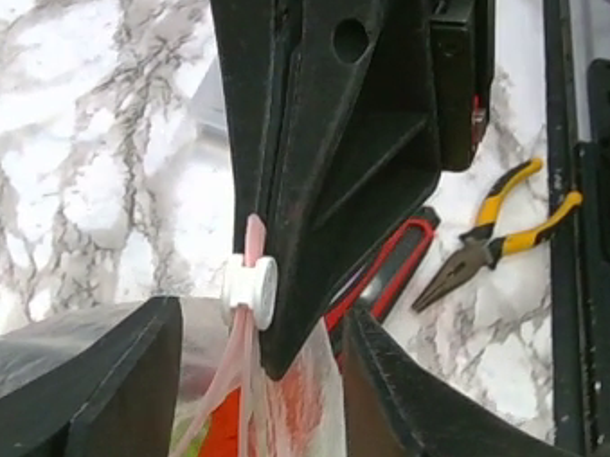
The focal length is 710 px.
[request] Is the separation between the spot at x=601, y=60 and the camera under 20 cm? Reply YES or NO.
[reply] NO
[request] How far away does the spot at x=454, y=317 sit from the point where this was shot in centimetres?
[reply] approximately 48.9 cm
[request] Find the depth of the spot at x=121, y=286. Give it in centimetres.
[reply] approximately 47.0 cm
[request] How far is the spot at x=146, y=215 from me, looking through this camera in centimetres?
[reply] approximately 49.9 cm
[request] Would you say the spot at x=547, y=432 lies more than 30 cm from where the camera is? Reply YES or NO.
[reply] YES
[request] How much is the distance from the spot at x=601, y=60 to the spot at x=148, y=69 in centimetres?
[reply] approximately 38.8 cm
